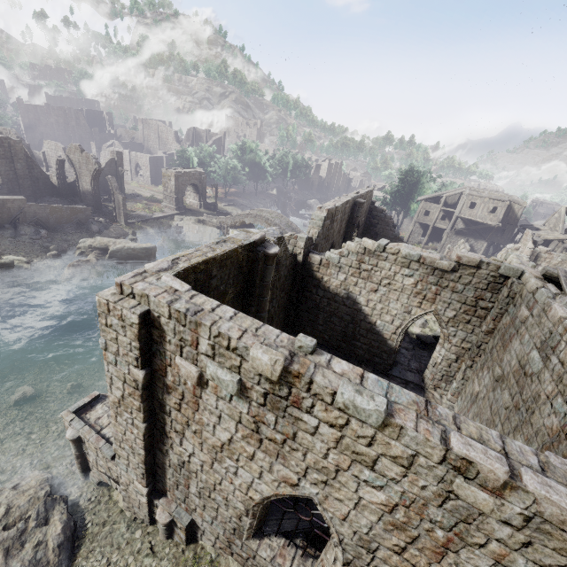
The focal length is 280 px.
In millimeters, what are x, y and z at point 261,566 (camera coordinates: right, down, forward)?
(-557, 7266, 7277)

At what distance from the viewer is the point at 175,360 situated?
5.83 meters

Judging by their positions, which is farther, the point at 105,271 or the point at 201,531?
the point at 105,271

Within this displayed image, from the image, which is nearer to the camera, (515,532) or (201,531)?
(515,532)

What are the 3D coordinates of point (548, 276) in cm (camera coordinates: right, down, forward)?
(951, -24, 1016)

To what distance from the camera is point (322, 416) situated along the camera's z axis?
457 cm

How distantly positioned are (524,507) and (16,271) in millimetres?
32619

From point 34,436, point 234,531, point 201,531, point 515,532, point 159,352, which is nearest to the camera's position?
point 515,532

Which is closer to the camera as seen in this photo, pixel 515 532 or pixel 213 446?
pixel 515 532

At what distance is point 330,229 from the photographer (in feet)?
60.2

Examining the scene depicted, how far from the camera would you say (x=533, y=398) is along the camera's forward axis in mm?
7656

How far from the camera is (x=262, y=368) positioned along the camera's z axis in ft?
15.2

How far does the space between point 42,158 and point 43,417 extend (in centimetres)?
5709

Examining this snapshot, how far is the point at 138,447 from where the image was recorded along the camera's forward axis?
7.54 m

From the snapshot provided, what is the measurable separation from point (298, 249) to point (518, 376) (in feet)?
31.8

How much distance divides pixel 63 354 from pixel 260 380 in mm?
19451

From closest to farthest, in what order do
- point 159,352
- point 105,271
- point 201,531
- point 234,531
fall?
1. point 159,352
2. point 234,531
3. point 201,531
4. point 105,271

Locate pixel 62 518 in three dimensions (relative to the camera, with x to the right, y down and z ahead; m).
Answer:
(-7.18, 7.64, 9.20)

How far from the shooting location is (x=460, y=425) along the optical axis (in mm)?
4062

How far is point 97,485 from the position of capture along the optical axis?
10828 mm

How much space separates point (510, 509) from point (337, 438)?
2250 mm

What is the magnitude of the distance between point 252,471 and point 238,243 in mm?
6084

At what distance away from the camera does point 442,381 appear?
539 inches
